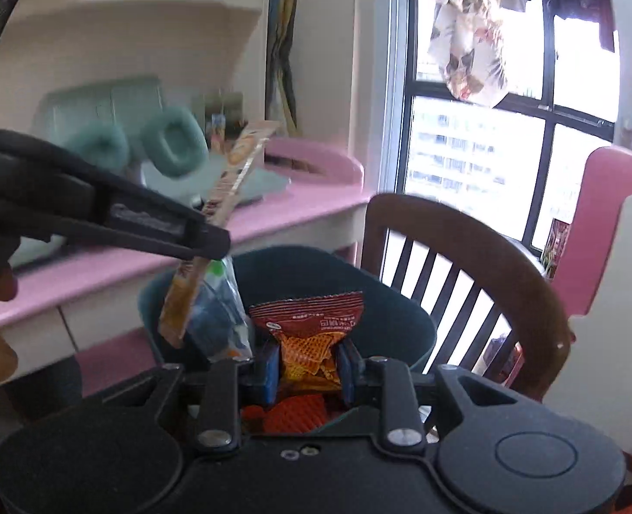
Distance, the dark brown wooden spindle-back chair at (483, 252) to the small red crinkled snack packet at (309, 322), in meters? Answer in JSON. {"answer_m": 0.331}
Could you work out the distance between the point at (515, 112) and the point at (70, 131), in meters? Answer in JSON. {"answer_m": 2.307}
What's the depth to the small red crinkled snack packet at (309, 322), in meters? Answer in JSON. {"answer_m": 0.137}
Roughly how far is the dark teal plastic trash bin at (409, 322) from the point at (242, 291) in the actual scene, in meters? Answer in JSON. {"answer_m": 0.189}
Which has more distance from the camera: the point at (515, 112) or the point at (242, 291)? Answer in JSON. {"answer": "point at (515, 112)"}
